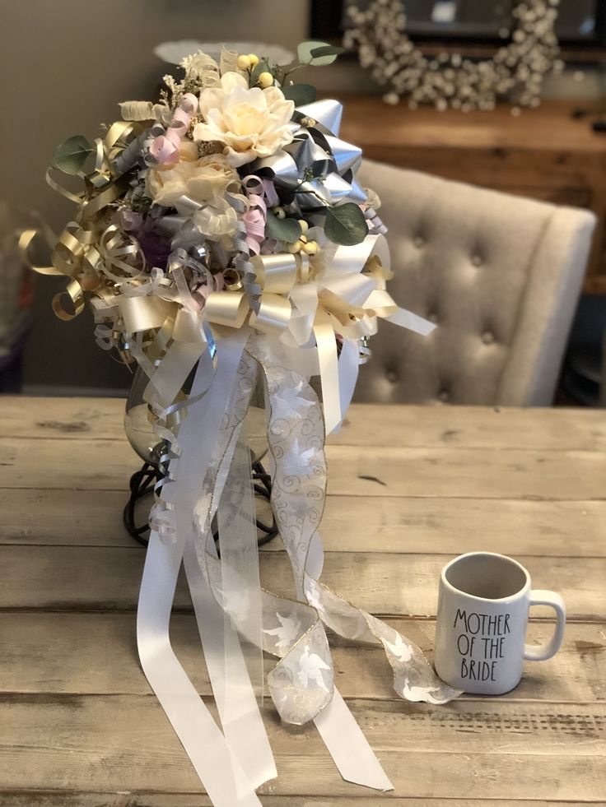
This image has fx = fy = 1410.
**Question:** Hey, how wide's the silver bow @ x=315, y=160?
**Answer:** 0.1 meters

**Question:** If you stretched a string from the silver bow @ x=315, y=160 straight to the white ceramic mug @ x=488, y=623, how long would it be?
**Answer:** 0.5 meters

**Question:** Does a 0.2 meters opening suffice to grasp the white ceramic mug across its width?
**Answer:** Yes

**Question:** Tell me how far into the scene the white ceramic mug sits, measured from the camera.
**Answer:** 1.4 meters

